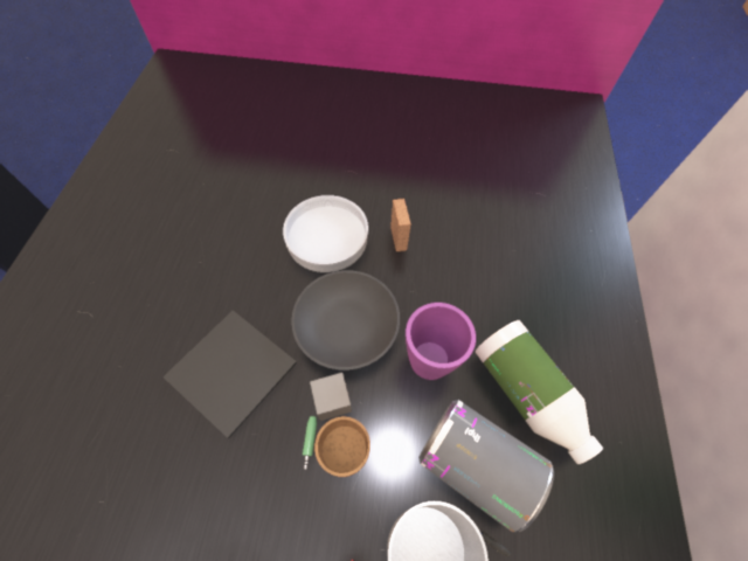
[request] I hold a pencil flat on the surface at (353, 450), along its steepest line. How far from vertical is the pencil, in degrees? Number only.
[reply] 90
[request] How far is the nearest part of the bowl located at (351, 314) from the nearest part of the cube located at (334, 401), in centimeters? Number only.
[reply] 0.6
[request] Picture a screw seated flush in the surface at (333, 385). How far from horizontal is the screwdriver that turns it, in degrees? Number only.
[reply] 90
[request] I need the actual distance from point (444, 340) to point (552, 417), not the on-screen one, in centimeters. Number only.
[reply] 13.8
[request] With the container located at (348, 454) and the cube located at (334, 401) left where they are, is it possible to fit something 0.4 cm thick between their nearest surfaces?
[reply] yes
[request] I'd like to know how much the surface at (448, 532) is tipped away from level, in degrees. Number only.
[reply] 0
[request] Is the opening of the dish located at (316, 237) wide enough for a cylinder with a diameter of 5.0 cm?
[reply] yes
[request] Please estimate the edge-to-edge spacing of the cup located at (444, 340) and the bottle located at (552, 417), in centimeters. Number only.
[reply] 1.9
